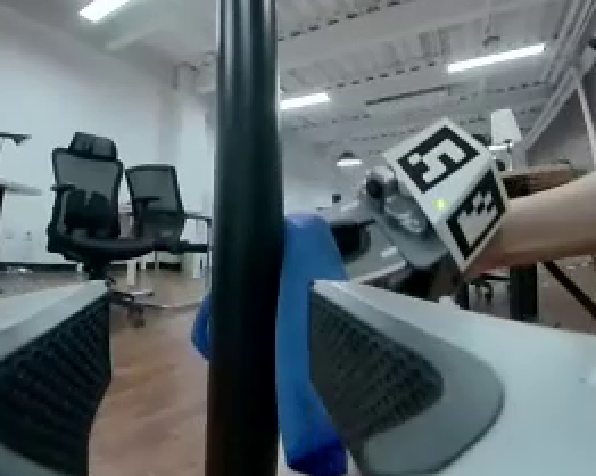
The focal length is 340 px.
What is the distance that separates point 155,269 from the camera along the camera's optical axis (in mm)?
3746

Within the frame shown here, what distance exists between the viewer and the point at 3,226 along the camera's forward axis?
2.446m

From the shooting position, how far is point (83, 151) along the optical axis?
1.863 m

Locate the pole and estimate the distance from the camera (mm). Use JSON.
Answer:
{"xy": [244, 231], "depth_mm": 221}

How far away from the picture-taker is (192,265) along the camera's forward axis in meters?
3.940

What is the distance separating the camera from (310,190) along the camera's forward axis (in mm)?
5885

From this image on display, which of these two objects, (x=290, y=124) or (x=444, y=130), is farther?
(x=290, y=124)

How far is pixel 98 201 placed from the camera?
1936 millimetres

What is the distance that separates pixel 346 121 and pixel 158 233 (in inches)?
170.51

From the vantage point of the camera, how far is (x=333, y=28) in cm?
349.4

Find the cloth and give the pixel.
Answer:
(301, 324)

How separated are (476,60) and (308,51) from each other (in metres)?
1.979

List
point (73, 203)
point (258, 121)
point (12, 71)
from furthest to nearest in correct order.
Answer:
point (12, 71) → point (73, 203) → point (258, 121)

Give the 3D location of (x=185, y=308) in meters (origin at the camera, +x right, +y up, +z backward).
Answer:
(-0.716, -0.490, -2.254)

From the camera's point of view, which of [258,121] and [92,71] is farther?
[92,71]

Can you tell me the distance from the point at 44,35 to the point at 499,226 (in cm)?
392.0

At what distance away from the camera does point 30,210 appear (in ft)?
8.744

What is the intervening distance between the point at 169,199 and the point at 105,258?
65.8 cm

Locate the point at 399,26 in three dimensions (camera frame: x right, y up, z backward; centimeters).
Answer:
(118.5, 213.3, -321.0)
